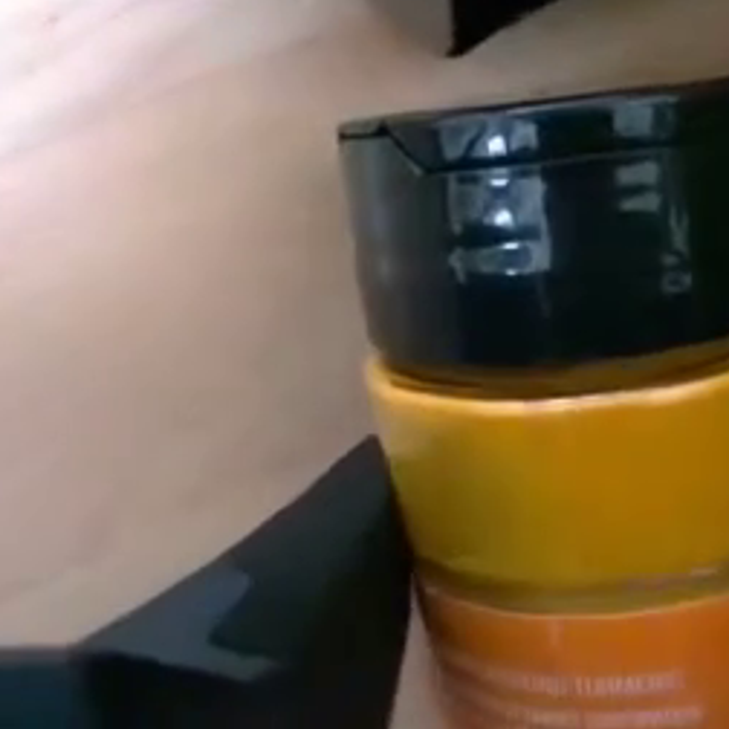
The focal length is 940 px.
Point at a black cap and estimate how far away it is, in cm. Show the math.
Pixel: (582, 221)
Edge pixels: (564, 98), (595, 360)
Apparent size = √((595 - 564)² + (360 - 98)²) = 264 px
Real size ≈ 2.1 cm
Distance from the camera = focal length · real size / apparent size = 940 · 2.1 / 264 = 7.5 cm
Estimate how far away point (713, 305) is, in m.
0.079
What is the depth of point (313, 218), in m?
0.112
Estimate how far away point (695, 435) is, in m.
0.078
